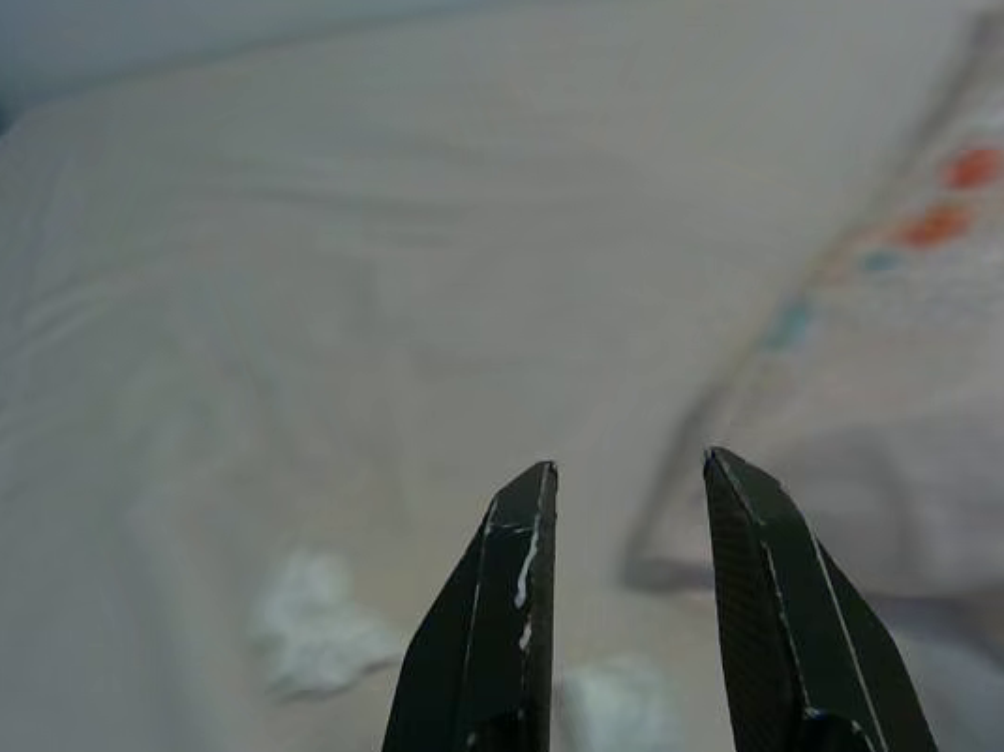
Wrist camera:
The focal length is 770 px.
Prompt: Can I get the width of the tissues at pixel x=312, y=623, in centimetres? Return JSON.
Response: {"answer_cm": 5.1}

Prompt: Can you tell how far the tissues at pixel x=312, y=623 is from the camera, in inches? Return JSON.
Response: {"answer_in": 14.0}

